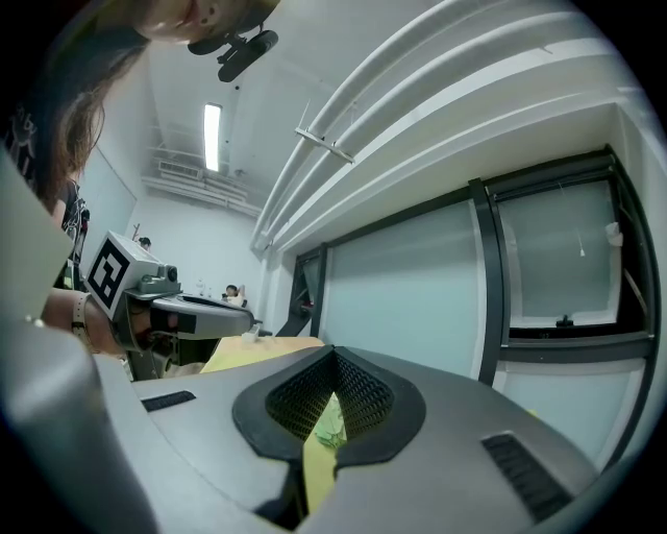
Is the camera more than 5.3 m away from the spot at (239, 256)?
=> no
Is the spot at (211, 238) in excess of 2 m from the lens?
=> yes
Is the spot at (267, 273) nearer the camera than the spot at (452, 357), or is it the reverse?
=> the spot at (452, 357)
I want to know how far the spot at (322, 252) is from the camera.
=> 2.02 m
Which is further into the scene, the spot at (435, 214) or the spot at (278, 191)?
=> the spot at (278, 191)
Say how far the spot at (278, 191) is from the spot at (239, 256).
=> 2.14 m
